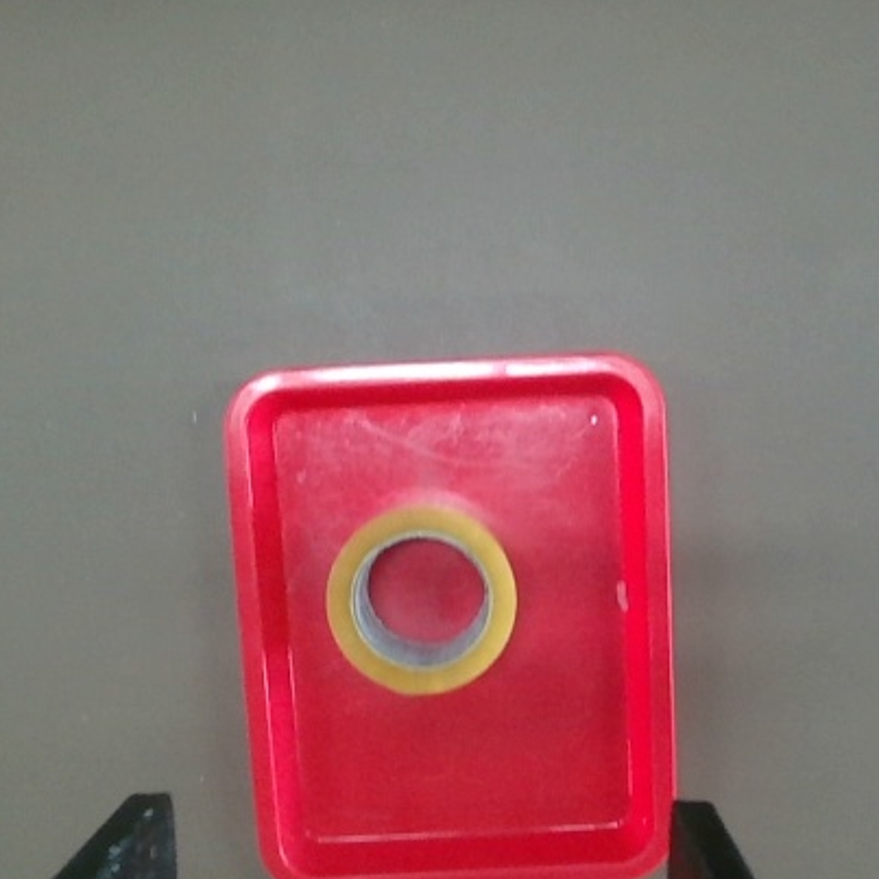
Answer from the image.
Relative to the gripper, the tape roll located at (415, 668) is on the left.
The along-axis distance from the fingertips to the tape roll works out to 33cm.
